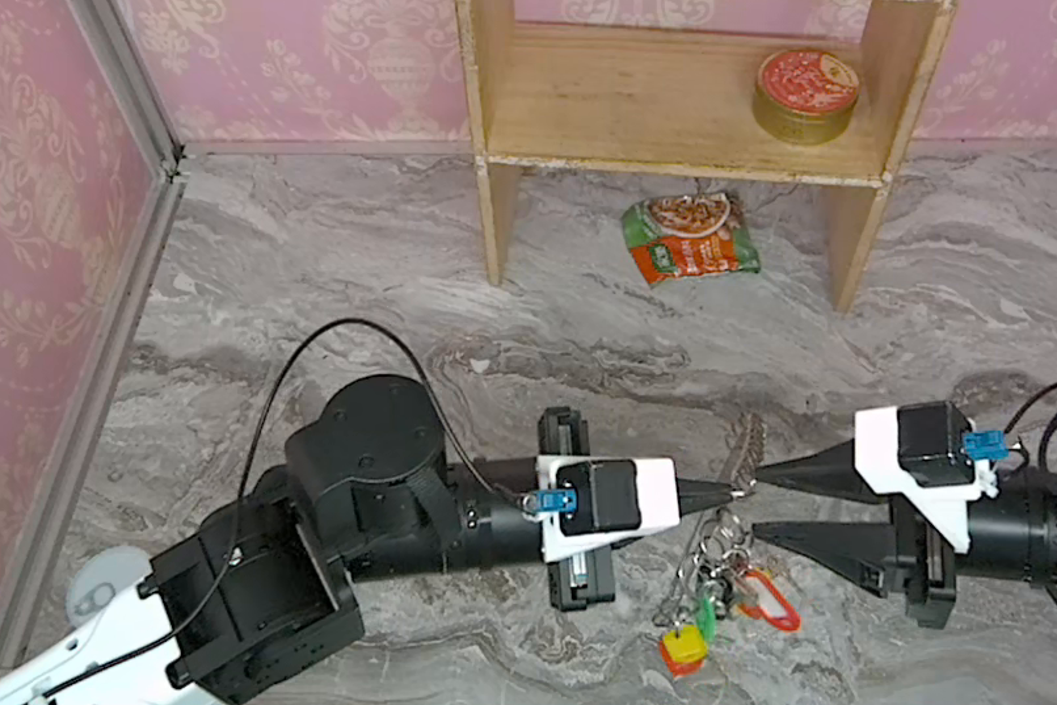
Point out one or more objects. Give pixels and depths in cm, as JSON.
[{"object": "green orange snack packet", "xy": [673, 236], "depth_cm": 112.2}, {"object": "round red gold tin", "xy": [801, 97], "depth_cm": 93.0}]
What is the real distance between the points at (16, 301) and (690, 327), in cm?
68.6
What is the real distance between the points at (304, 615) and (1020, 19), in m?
1.005
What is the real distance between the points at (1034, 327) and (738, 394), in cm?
34.4
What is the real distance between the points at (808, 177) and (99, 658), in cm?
68.8
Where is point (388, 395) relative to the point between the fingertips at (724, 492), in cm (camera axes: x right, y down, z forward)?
-16.9, -6.7, -8.7
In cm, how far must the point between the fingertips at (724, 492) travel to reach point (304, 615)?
22.7
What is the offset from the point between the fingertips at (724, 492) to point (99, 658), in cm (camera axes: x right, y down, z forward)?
-29.9, 5.1, -9.4
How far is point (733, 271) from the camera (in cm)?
109.9
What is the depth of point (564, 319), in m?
1.072
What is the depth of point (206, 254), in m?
1.136
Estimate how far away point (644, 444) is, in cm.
98.7
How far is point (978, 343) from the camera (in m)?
1.049
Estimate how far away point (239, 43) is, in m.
1.147
